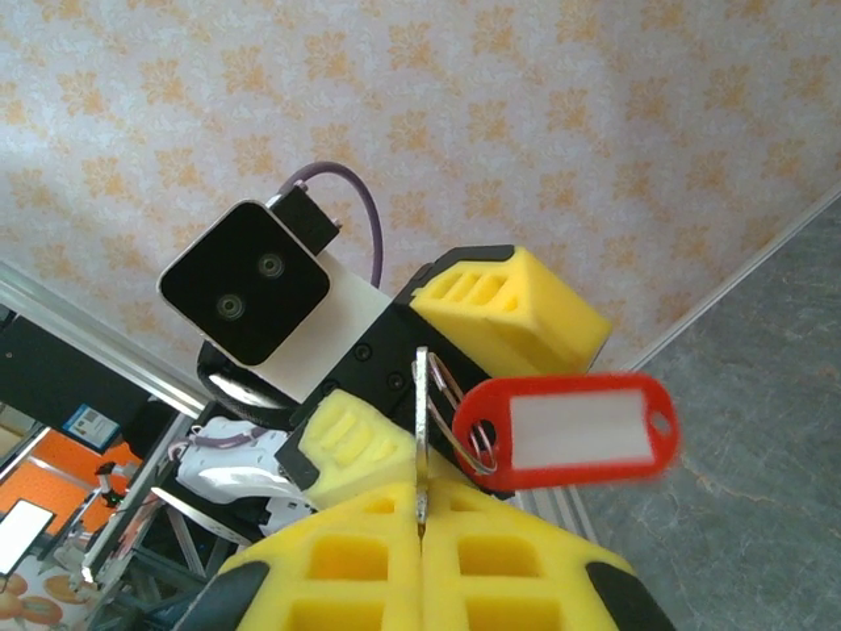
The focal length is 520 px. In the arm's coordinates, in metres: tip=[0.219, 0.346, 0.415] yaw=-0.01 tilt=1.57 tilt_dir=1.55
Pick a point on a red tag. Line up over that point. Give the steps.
Red tag: pixel (591, 427)
Where the gripper would land: below the picture
Gap right in the picture ≈ 0.028 m
Gap up in the picture ≈ 0.008 m
Picture right, in the arm's axes = (cos(yaw), sin(yaw)) = (cos(-0.01), sin(-0.01)) = (1.000, -0.010)
Picture up, in the arm's axes = (-sin(yaw), cos(yaw)) = (0.010, 1.000)
Move = gap right · picture right + gap up · picture up = 0.028 · (1.000, -0.010) + 0.008 · (0.010, 1.000) = (0.028, 0.008) m
Target = tip + move = (0.219, 0.346) + (0.028, 0.008) = (0.247, 0.354) m
Length of the move = √(0.028² + 0.008²) = 0.029 m
Lined up before the move (within 0.02 m)? 0.029 ≥ 0.02, so no
